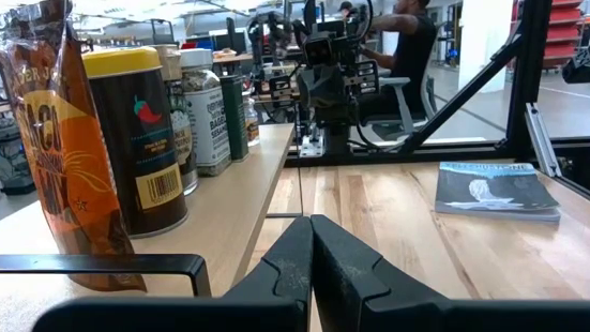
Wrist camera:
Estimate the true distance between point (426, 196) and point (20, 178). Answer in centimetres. 411.3 cm
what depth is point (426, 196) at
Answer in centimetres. 55.6 cm
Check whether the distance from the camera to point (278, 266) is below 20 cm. yes
